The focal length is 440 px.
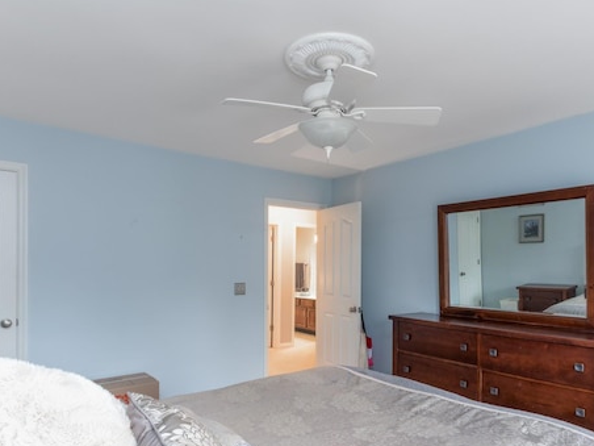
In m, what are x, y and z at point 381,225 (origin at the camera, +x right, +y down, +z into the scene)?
(0.83, 0.03, 4.24)

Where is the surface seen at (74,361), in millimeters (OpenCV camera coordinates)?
(-1602, 997, 3189)

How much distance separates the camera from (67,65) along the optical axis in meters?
2.23

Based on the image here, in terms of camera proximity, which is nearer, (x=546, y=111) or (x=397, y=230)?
(x=546, y=111)

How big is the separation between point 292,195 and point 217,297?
4.27 feet

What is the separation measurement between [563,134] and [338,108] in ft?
6.27

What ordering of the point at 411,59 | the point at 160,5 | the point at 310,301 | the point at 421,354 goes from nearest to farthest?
1. the point at 160,5
2. the point at 411,59
3. the point at 421,354
4. the point at 310,301

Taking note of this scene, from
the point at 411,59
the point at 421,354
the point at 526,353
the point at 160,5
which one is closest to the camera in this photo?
the point at 160,5

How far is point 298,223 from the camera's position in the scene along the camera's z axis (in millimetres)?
7387

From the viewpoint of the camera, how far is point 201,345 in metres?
3.84

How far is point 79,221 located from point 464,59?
2795 millimetres

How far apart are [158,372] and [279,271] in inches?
141

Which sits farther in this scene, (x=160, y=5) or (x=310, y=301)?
(x=310, y=301)

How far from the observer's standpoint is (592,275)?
2.70 meters

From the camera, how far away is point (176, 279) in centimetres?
374

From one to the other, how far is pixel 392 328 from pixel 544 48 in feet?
8.30

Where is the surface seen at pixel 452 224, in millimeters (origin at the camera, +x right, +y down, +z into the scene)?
(1280, 13, 3569)

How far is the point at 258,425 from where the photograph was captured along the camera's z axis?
65.0 inches

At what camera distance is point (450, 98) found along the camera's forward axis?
8.40 ft

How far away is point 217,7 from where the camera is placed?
1.71 metres

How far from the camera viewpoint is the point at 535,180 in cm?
309

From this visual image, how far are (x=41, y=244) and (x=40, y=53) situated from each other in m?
1.52
